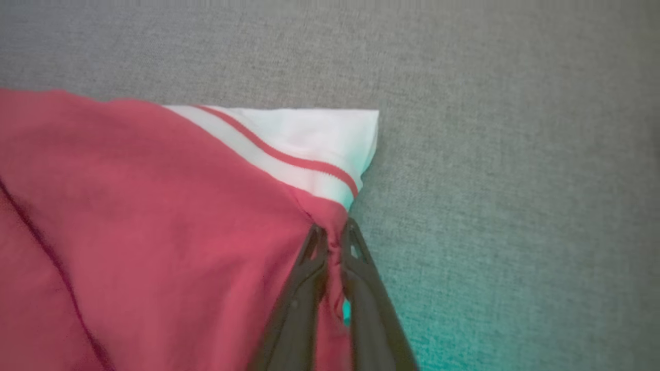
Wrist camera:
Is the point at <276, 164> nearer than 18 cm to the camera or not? yes
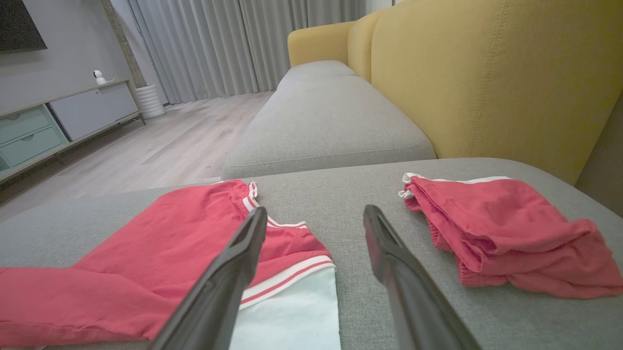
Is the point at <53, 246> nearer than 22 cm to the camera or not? no
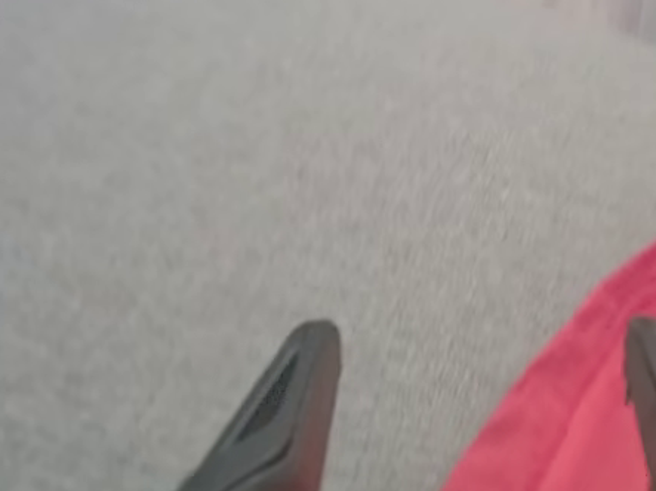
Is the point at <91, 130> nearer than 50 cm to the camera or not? yes
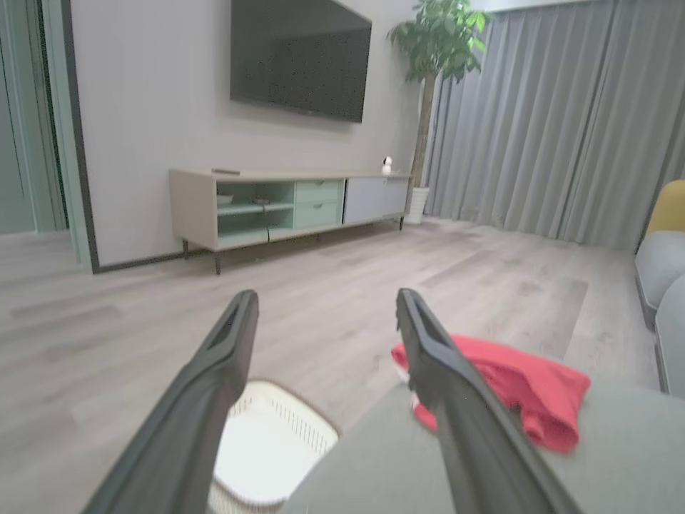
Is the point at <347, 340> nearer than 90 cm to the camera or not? no
